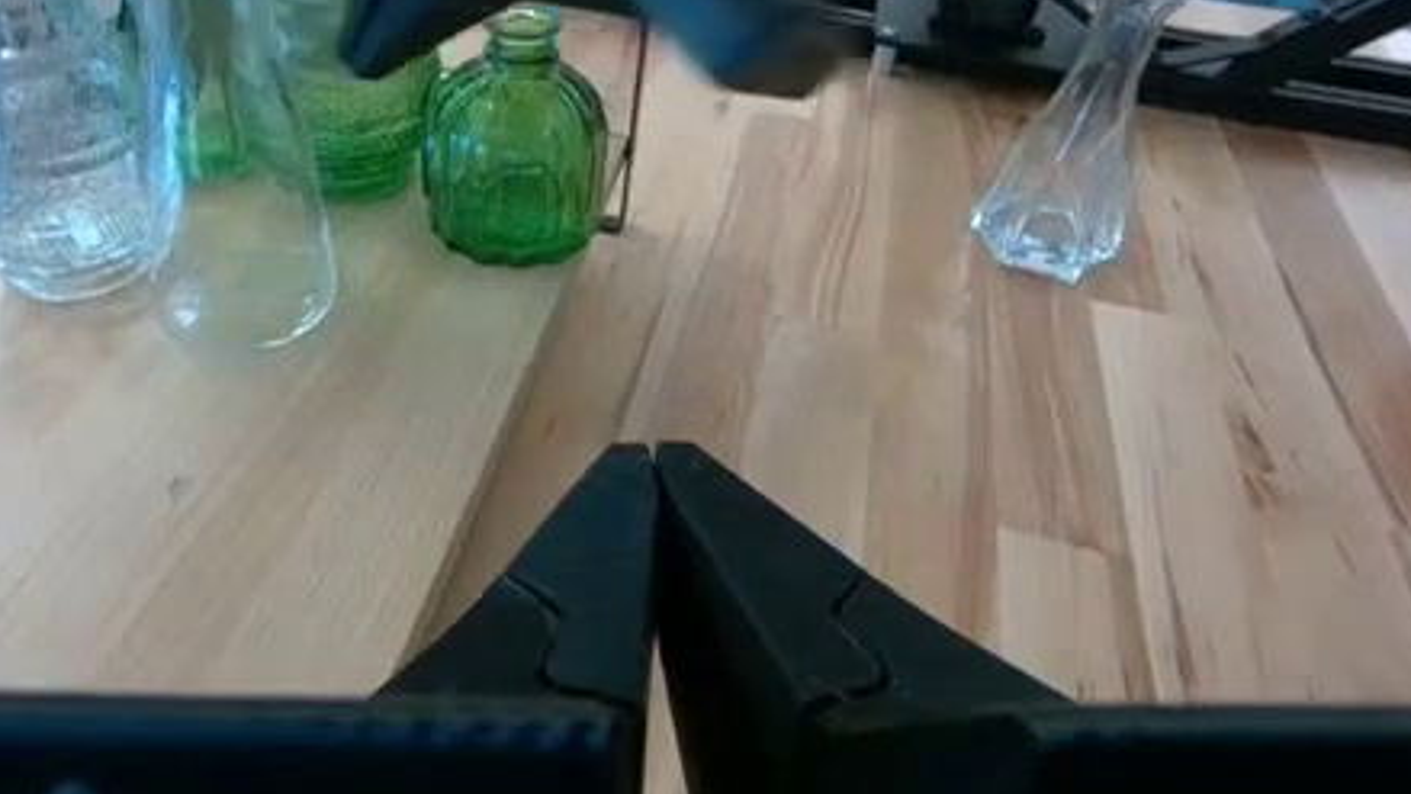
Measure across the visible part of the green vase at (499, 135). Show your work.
Physical span ≈ 6.4 cm
Endpoints: (425, 135), (605, 135)
Span in pixels = 605 - 425 = 180 px
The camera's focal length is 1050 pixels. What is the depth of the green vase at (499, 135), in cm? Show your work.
Distance from the camera = focal length × physical span / span in pixels = 1050 × 6.4 / 180 = 37.3 cm
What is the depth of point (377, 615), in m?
0.264
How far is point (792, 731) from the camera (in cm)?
6.3
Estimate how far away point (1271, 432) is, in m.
0.397
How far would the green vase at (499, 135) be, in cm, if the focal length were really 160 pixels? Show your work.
Distance from the camera = focal length × physical span / span in pixels = 160 × 6.4 / 180 = 5.7 cm
